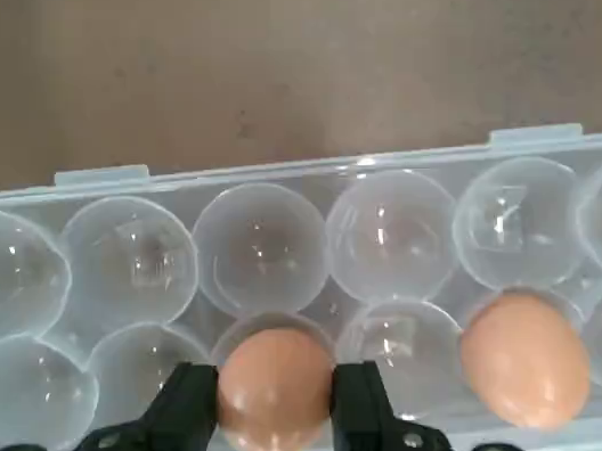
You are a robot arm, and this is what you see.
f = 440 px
Q1. What depth does the camera see the point at <372, 219> at? Roughly is fine.
A1. 17 centimetres

Q2. What depth does the camera see the point at <507, 91> at? Roughly is fine.
A2. 18 centimetres

Q3. What depth does the camera see the orange-brown egg @ <275, 388> at? Roughly is fine.
A3. 12 centimetres

Q4. What depth does the camera see the point at <206, 223> at? Roughly is fine.
A4. 16 centimetres

Q5. What depth does the camera see the point at <358, 216> at? Roughly is fine.
A5. 16 centimetres

Q6. What depth does the camera see the point at <514, 10> at? Roughly is fine.
A6. 17 centimetres

Q7. Can you tell how far the point at <400, 251> is from the camera? Roughly is fine.
A7. 17 centimetres

Q8. In this image, is the point at <48, 216> over 7 centimetres away from the camera?
A8. yes

